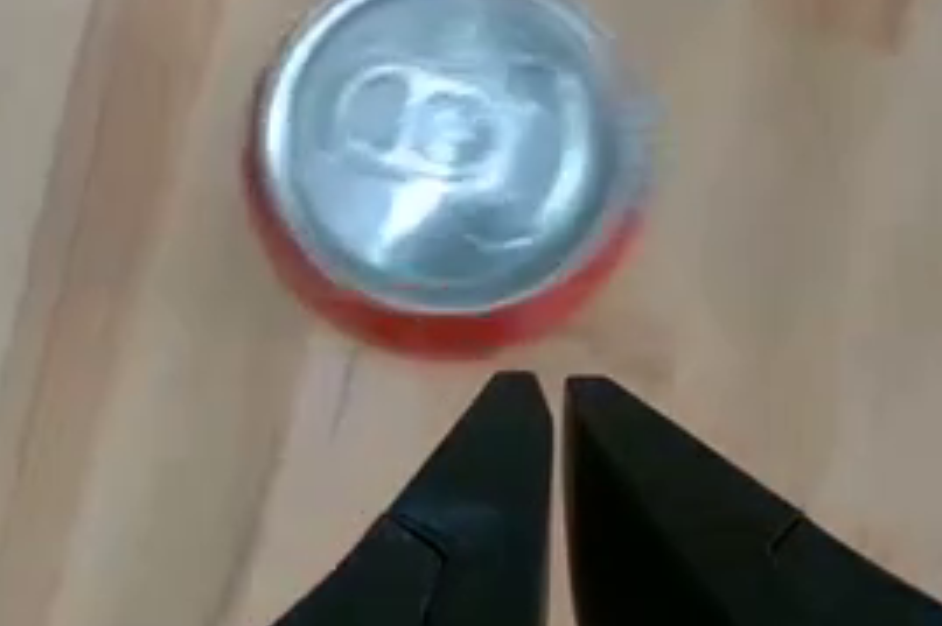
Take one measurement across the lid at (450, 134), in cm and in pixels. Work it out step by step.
Real size ≈ 5.4 cm
Edge pixels: (266, 190), (614, 86)
Apparent size = √((614 − 266)² + (190 − 86)²) = 363 px
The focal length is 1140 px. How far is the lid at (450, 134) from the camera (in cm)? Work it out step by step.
Depth = focal length × real size / apparent size = 1140 × 5.4 / 363 = 17.0 cm
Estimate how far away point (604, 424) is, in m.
0.092
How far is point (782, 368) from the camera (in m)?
0.285
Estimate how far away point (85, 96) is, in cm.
29.0
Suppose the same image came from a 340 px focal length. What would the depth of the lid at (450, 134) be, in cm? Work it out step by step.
Depth = focal length × real size / apparent size = 340 × 5.4 / 363 = 5.1 cm
